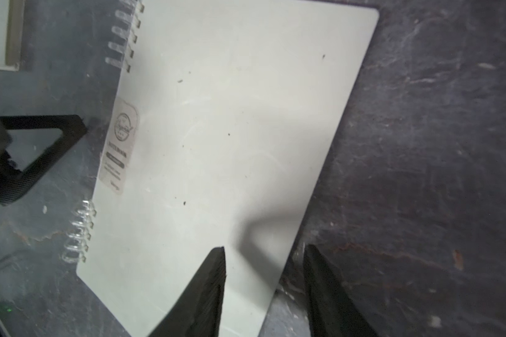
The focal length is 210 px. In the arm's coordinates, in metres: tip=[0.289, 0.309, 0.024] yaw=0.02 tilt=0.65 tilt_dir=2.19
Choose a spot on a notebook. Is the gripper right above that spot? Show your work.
Notebook: at (241, 66)
Spot straight below the gripper: (275, 253)
Error right in the picture ≈ -0.018 m
Error up in the picture ≈ 0.093 m
Picture right, in the arm's axes = (cos(yaw), sin(yaw)) = (cos(0.02), sin(0.02)) = (1.000, 0.020)
Picture up, in the arm's axes = (-sin(yaw), cos(yaw)) = (-0.020, 1.000)
Move = error right × picture right + error up × picture up = -0.018 × (1.000, 0.020) + 0.093 × (-0.020, 1.000) = (-0.020, 0.093) m
Target = tip + move = (0.289, 0.309) + (-0.020, 0.093) = (0.269, 0.402) m
Distance to move = √((-0.020)² + 0.093²) = 0.095 m
Lined up (within 0.02 m)? 0.095 ≥ 0.02, so no
